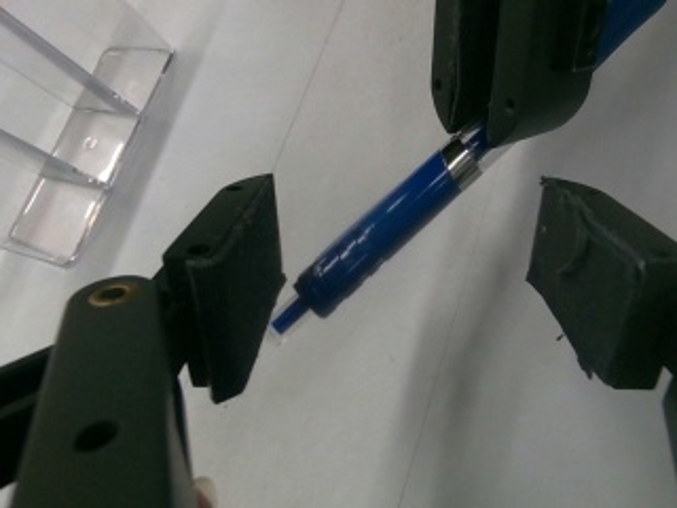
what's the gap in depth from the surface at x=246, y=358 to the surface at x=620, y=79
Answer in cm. ~5.8cm.
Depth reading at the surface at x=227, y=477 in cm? ~16.2cm.
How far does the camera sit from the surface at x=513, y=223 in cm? ~15.0cm.
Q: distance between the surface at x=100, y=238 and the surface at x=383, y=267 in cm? ~14.6cm.
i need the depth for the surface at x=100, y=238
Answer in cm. ~22.9cm.
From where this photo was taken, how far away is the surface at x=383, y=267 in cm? ~16.4cm.
